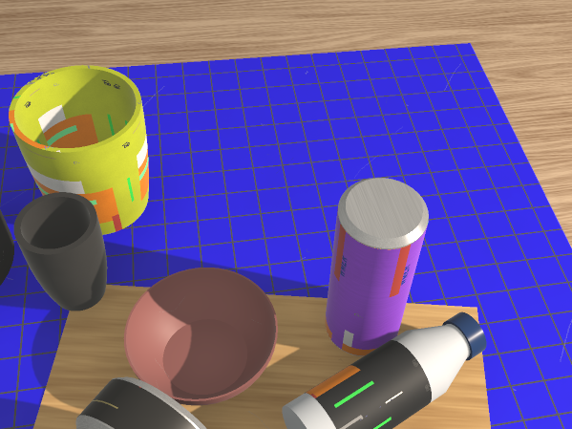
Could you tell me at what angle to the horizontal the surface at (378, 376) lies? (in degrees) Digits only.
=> 1
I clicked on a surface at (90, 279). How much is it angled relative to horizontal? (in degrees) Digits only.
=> 85
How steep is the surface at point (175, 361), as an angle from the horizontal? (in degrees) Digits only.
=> 0
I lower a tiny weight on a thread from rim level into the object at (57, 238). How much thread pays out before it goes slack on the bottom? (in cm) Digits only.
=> 7.4
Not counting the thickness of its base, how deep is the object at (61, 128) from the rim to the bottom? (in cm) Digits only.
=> 9.2
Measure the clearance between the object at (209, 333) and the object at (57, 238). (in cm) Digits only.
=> 3.5
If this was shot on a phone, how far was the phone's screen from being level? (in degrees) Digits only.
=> 39
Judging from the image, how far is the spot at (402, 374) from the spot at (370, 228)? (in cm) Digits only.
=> 10.2
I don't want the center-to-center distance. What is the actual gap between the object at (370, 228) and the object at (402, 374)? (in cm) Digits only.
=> 0.4
